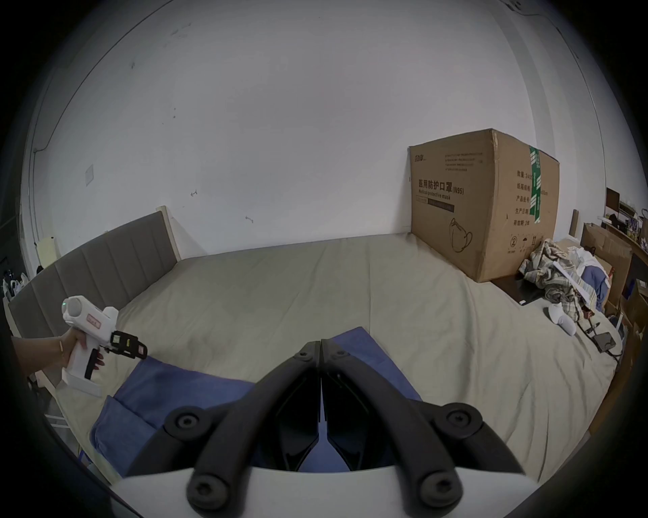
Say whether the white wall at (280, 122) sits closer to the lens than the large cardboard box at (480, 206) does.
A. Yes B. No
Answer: B.
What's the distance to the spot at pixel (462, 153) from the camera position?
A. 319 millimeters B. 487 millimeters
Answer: B.
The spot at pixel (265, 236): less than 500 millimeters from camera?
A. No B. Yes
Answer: A.
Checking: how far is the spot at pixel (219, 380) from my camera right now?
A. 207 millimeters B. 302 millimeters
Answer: B.
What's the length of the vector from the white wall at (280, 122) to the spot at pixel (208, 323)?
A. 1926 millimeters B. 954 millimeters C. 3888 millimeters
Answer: B.
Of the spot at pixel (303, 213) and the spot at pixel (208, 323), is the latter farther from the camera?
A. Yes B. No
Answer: B.
